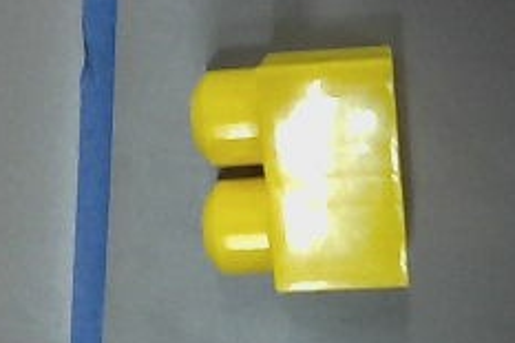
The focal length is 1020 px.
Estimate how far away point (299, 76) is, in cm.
27.2
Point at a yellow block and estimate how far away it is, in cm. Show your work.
Pixel: (314, 215)
Edge pixels: (288, 54), (307, 290)
Size in the image = sqrt((307 - 288)^2 + (290 - 54)^2) = 237 px
Physical size: about 6.5 cm
Distance from the camera = focal length * physical size / size in the image = 1020 * 6.5 / 237 = 28.0 cm
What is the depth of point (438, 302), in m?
0.311
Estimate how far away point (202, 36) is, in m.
0.302
